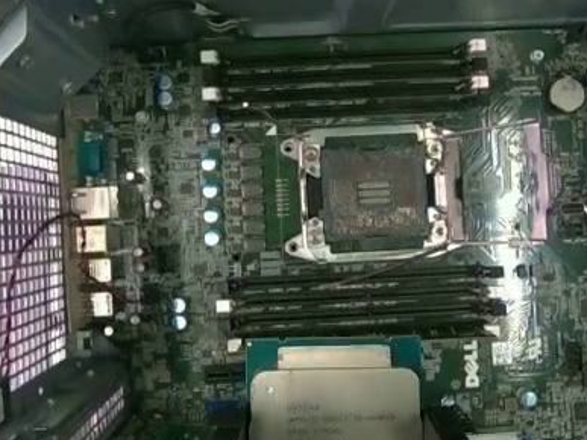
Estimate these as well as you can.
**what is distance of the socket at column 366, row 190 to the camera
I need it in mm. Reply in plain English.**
340 mm from the camera.

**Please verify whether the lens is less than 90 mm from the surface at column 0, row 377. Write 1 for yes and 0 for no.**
0

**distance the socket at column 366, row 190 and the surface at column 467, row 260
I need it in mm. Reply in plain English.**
About 71 mm apart.

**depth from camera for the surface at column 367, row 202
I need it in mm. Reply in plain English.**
Estimated at 340 mm.

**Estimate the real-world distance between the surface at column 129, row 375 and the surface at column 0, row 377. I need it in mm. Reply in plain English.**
Around 136 mm.

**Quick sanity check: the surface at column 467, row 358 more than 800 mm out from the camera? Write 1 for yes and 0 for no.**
0

